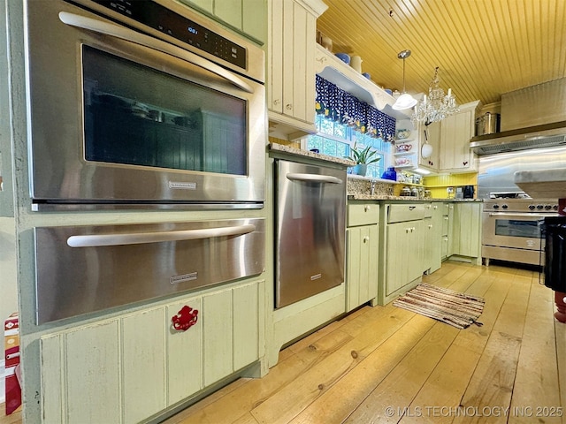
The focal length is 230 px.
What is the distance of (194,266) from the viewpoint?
0.82 meters

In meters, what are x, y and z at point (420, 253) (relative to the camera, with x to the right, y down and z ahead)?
(1.34, 0.40, 2.25)

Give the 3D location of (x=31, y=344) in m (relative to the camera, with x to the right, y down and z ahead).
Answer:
(-0.61, 0.32, 0.56)

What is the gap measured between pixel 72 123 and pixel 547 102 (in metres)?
4.79

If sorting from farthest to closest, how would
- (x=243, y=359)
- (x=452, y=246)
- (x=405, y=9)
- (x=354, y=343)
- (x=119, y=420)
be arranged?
(x=452, y=246), (x=405, y=9), (x=354, y=343), (x=243, y=359), (x=119, y=420)

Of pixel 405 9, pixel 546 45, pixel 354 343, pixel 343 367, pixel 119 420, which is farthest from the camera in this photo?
pixel 546 45

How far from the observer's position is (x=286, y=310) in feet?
3.94

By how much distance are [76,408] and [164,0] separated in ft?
4.01

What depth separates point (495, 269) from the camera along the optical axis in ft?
9.52

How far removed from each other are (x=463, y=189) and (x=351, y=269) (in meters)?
3.20

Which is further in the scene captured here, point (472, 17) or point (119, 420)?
point (472, 17)

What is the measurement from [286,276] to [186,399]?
0.61 meters

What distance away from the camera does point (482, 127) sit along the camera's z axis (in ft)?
11.4

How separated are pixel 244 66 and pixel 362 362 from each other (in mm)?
1507

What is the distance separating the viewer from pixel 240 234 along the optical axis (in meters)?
0.92

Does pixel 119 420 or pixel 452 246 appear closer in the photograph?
pixel 119 420

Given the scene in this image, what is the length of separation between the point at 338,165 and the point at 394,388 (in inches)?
45.4

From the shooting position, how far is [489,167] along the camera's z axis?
3.43m

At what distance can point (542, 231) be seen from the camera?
5.01 feet

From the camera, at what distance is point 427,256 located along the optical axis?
2428 mm

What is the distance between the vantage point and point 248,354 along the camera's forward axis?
100cm

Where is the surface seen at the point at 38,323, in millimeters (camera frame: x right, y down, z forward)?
(-590, 270, 558)

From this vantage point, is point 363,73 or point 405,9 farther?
point 363,73
